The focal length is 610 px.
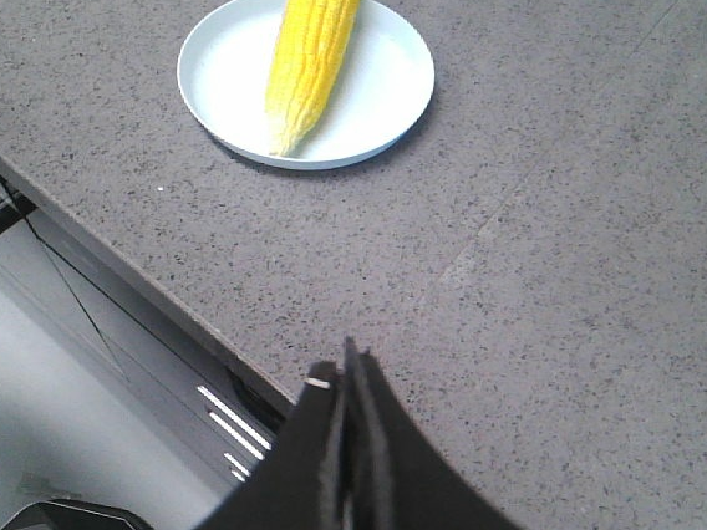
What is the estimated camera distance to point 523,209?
1.332 ft

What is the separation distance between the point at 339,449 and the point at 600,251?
34.7cm

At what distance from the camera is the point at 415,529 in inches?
2.57

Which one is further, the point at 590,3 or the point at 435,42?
the point at 590,3

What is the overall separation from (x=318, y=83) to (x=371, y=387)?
33.5cm

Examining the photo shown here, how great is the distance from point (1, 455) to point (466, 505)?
125.1cm

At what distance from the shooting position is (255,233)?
1.252 feet

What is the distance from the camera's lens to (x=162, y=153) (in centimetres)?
40.9

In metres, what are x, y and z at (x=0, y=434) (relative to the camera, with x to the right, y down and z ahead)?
(-0.639, 0.307, 1.117)

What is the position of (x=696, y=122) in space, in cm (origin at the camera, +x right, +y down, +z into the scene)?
(25.4, -10.6, 46.1)

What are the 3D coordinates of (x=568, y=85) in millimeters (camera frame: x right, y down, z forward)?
(165, -138, 473)

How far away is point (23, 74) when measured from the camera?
0.438 meters

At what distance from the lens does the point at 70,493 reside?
1075mm

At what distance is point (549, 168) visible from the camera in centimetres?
42.6

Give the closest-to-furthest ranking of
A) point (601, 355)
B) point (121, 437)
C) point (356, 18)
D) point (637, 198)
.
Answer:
1. point (601, 355)
2. point (637, 198)
3. point (356, 18)
4. point (121, 437)

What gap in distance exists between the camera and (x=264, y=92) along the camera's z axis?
44.0 centimetres

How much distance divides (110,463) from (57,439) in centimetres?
11.0

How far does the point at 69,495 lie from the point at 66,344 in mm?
291

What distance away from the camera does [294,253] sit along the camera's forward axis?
0.376m

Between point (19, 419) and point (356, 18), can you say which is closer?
point (356, 18)

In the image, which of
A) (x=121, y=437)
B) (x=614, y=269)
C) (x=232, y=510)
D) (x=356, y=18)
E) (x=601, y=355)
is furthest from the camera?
(x=121, y=437)

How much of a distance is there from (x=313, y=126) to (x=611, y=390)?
0.242 metres
